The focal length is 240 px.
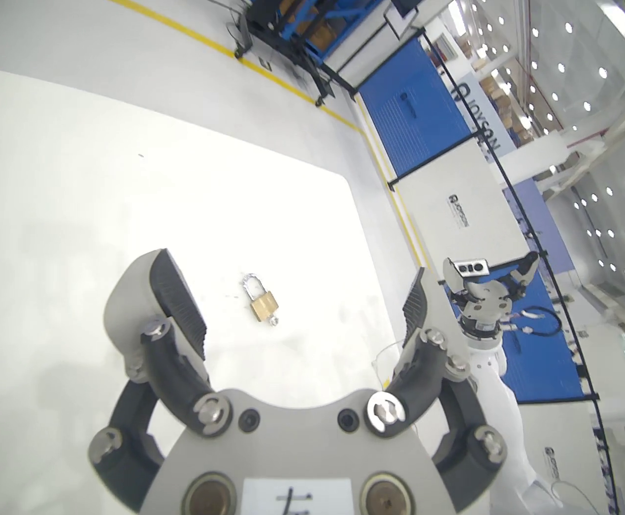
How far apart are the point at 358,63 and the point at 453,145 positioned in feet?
5.479

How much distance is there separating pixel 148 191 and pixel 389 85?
11.593 ft

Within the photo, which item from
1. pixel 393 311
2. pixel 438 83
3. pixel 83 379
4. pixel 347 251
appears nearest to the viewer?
pixel 83 379

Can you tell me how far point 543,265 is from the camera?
229.6 cm

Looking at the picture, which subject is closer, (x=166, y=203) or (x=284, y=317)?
(x=166, y=203)

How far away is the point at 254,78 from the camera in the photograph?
1864 mm

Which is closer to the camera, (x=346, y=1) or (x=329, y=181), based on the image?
(x=329, y=181)

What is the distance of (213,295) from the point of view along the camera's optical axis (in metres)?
0.337

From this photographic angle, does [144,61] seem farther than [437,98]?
No

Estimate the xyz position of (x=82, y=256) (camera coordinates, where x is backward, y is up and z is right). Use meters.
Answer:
(-0.240, 0.002, -0.255)

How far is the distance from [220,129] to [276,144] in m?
0.462

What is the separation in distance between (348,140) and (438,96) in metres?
1.100

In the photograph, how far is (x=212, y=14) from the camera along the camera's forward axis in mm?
1794

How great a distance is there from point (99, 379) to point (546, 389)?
3.788m

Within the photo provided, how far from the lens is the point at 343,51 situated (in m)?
2.863

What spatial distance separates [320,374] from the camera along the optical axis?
44.3cm

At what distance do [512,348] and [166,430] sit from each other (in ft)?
11.389

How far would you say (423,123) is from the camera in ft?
9.004

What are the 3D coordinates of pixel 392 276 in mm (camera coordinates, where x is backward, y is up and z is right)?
(-2433, -191, 815)

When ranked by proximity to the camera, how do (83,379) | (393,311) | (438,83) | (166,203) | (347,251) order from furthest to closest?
1. (438,83)
2. (393,311)
3. (347,251)
4. (166,203)
5. (83,379)

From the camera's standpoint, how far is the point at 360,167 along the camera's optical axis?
2746 mm

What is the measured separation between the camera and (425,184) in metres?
2.850

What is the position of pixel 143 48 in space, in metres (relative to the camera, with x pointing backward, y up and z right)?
(-1.216, 1.199, -0.967)
